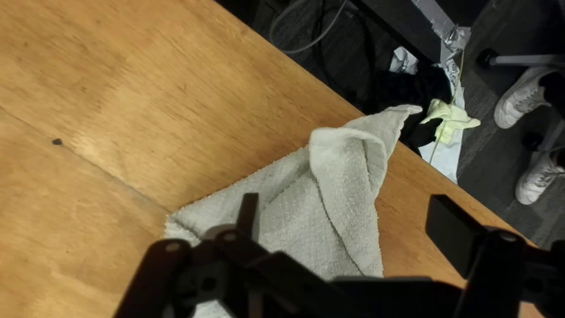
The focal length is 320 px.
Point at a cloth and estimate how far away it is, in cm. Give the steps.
Pixel: (457, 122)
Opposite edges: (441, 142), (458, 107)
Apparent span = √((458 - 441)² + (142 - 107)²) = 39 px
True span ≈ 13.9 cm
Distance = focal length · true span / apparent span = 320 · 13.9 / 39 = 114.1 cm
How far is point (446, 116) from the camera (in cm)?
120.4
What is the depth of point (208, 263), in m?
0.111
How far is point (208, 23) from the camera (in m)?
0.230
